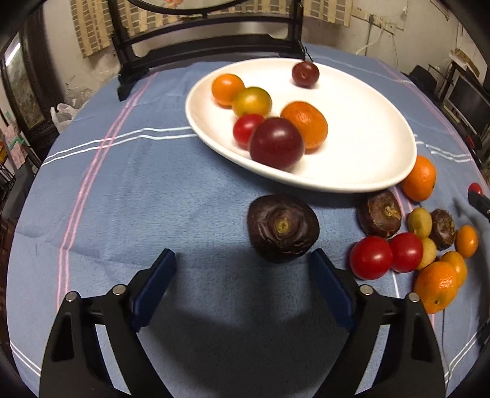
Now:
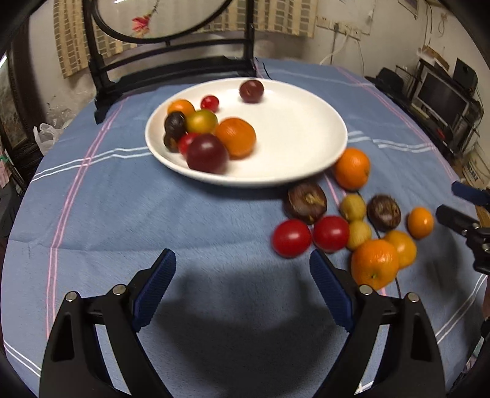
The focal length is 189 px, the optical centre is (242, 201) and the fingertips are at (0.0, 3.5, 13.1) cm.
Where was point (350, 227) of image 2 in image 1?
[423, 247]
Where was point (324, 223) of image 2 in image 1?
[400, 240]
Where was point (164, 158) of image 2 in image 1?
[216, 142]
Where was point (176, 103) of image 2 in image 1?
[223, 78]
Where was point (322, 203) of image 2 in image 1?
[398, 217]
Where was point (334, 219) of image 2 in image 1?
[410, 237]
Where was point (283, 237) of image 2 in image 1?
[365, 257]
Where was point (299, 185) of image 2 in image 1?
[379, 194]
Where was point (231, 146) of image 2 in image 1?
[306, 137]
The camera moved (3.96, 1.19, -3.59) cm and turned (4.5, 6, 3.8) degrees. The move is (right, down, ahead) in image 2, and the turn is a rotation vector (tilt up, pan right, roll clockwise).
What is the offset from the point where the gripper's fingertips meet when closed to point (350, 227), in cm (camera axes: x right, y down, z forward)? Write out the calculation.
In image 1: (423, 247)
Lens distortion: too large to triangulate
Depth by eye ≈ 14.3 cm
Right of the camera ≈ 9.4 cm
Down from the camera ≈ 2.3 cm
From the fingertips = (right, down, depth) − fingertips = (9.4, 2.3, 14.3) − (0.0, 3.5, 13.1) = (9.4, -1.2, 1.2) cm
Between the fingers? no
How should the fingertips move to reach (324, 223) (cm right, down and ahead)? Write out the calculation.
In image 1: (400, 240)
Lens distortion: too large to triangulate
Depth by eye ≈ 13.7 cm
Right of the camera ≈ 6.4 cm
Down from the camera ≈ 1.7 cm
From the fingertips = (right, down, depth) − fingertips = (6.4, 1.7, 13.7) − (0.0, 3.5, 13.1) = (6.4, -1.8, 0.6) cm
Between the fingers? no
